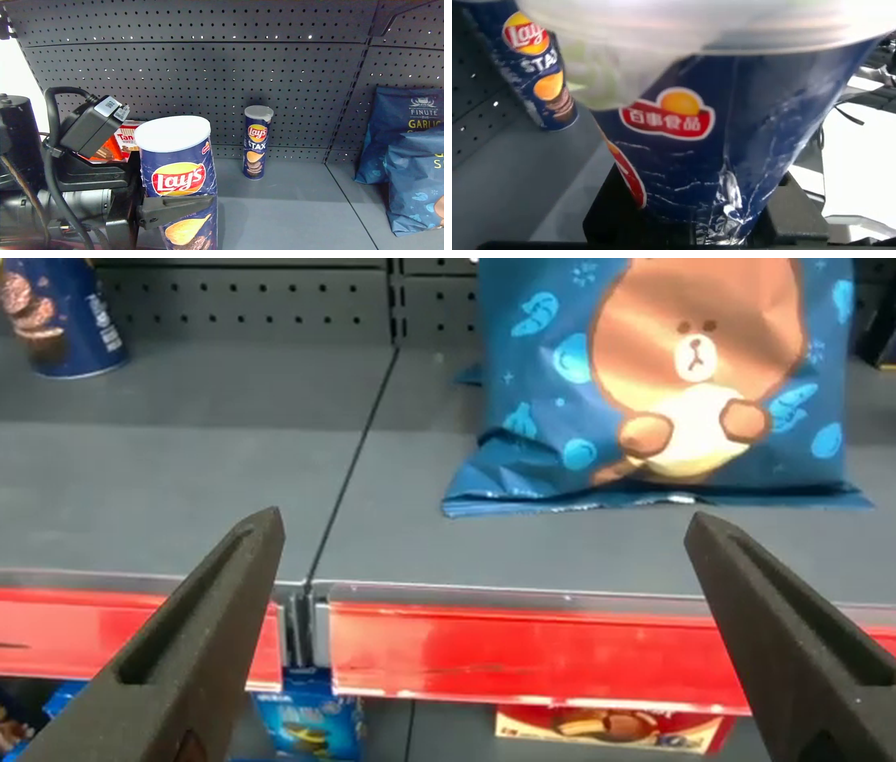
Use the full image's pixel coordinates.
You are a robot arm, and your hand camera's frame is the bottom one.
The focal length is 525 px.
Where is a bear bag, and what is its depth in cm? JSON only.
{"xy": [679, 382], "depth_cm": 22.7}
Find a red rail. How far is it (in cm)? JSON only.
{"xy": [583, 647], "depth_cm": 21.3}
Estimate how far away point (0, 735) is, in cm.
53.5
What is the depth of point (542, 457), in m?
0.245
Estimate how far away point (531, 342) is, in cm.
23.3
